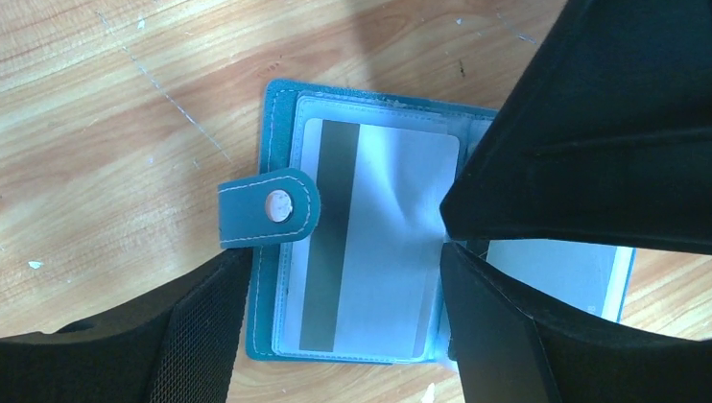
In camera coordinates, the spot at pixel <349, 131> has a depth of 14.1 centimeters.
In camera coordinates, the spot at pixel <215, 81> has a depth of 14.1 centimeters.
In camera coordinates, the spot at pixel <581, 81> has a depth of 8.8 centimeters.
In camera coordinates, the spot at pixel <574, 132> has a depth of 9.4 centimeters.
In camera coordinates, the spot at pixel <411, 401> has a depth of 17.5 centimeters.
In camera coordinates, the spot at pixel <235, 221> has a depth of 13.0 centimeters.
